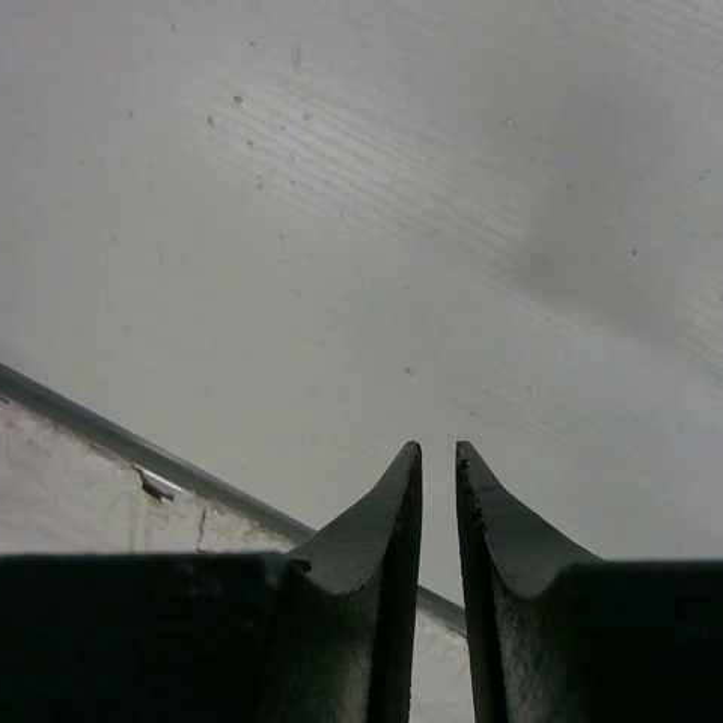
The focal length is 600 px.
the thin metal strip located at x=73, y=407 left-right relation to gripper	left
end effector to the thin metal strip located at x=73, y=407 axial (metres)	0.103
